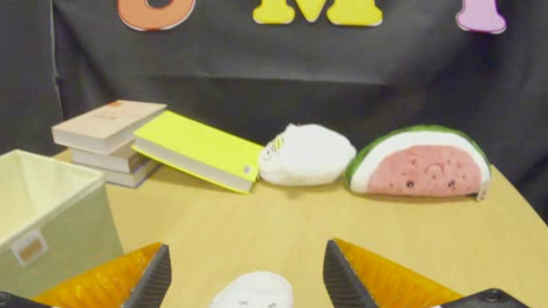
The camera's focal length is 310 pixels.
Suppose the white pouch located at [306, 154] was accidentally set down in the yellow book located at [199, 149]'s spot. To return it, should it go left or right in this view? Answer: Right
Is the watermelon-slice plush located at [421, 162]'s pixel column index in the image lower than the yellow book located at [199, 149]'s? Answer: No
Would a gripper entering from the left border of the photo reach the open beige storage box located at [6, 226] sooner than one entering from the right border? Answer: Yes
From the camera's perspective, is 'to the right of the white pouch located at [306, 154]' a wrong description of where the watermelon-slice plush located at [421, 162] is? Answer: No
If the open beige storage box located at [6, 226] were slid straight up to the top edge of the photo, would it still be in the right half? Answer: No
